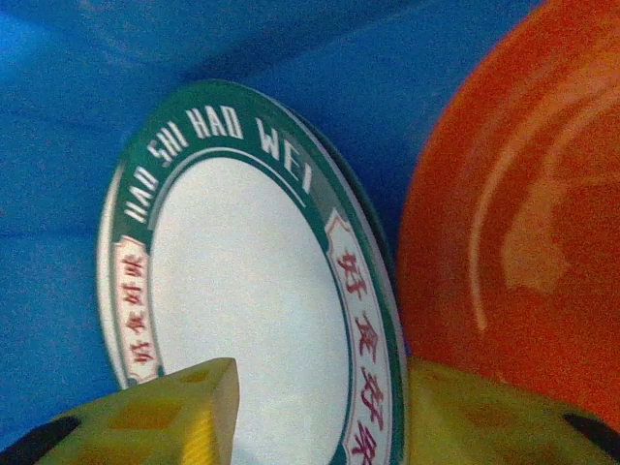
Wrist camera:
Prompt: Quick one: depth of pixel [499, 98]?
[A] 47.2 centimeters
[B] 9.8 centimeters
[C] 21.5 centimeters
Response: [B]

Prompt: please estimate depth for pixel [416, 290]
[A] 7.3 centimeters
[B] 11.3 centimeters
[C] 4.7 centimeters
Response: [B]

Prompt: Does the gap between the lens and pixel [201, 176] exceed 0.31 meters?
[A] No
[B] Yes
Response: [A]

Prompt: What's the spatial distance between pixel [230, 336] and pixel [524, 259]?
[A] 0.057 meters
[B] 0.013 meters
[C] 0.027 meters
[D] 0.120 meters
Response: [D]

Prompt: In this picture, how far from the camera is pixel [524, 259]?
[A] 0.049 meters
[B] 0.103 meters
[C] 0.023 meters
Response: [B]

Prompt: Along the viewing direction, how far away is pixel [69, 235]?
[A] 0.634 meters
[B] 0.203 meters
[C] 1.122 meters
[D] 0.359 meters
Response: [B]

